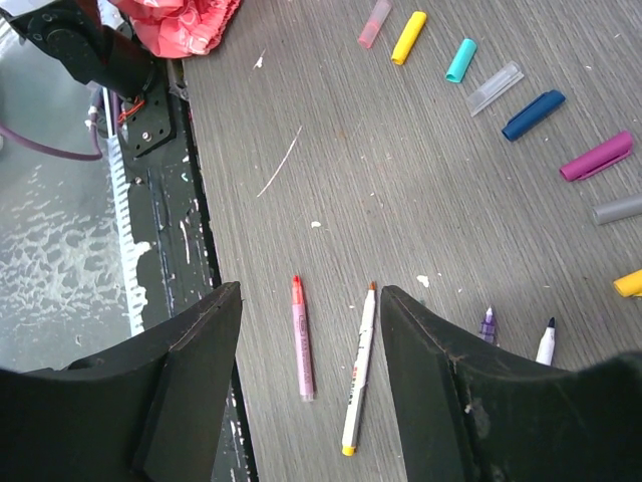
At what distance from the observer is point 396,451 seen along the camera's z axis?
0.293 metres

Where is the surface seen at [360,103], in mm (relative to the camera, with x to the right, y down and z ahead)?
(40, -124, 345)

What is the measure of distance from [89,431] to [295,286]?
28.9 centimetres

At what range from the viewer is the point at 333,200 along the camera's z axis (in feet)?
1.133

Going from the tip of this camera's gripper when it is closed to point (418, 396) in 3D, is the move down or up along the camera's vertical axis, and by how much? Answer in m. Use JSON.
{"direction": "down", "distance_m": 0.019}

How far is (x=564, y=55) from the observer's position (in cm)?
27.5

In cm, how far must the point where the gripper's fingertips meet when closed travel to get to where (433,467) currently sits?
7.6

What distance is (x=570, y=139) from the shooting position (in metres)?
0.267

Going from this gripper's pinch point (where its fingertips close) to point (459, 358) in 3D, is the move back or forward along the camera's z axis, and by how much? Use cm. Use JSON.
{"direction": "back", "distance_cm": 7.2}

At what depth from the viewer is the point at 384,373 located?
30.5 cm

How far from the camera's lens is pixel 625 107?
0.833 ft

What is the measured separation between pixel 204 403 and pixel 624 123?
0.300 m

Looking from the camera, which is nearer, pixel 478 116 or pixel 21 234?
pixel 478 116

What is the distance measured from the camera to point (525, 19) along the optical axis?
0.950 ft

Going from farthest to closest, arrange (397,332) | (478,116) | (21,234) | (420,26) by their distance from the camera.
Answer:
(21,234) > (420,26) > (478,116) > (397,332)

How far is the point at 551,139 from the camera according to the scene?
272mm

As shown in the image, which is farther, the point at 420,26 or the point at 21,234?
the point at 21,234

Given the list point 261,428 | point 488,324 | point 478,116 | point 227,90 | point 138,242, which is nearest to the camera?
point 488,324

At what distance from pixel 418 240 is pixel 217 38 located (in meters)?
0.312

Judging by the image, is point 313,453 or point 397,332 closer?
point 397,332

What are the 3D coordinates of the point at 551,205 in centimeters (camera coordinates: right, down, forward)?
(16.1, -2.7, 26.7)

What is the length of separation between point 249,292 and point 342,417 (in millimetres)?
139

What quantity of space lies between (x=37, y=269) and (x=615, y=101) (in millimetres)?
666

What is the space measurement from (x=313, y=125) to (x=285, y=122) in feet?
0.106

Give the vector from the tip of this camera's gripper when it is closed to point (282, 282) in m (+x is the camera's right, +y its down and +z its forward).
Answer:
(-0.028, 0.016, 0.210)

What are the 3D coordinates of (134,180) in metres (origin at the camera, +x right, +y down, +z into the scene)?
(-0.215, -0.078, 0.467)

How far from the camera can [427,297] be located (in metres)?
0.297
